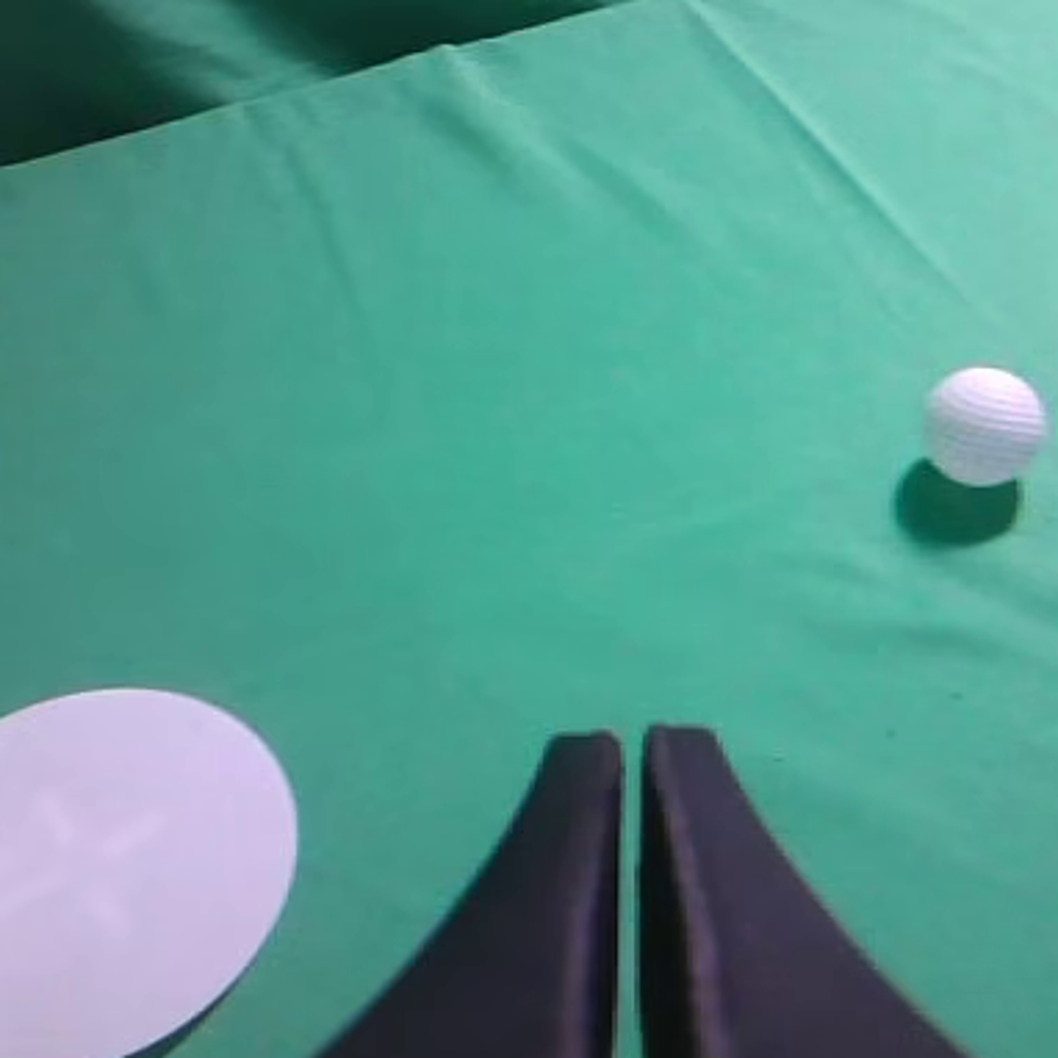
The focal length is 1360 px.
Thinking about the actual objects, which is larger, the white ball or the round white plate at x=78, y=876? Answer: the round white plate
If the white ball stays put, which way does the round white plate at x=78, y=876 go to reach it, right or left? Answer: right
Which side of the image would the round white plate at x=78, y=876 move toward on its way to the green table cloth at x=436, y=411, the left or the right? Answer: right
with the round white plate at x=78, y=876 as reference, is the green table cloth at x=436, y=411 up or down in the image Answer: up
For moving the round white plate at x=78, y=876 to the white ball, state the direction in the image: up or down. Answer: up
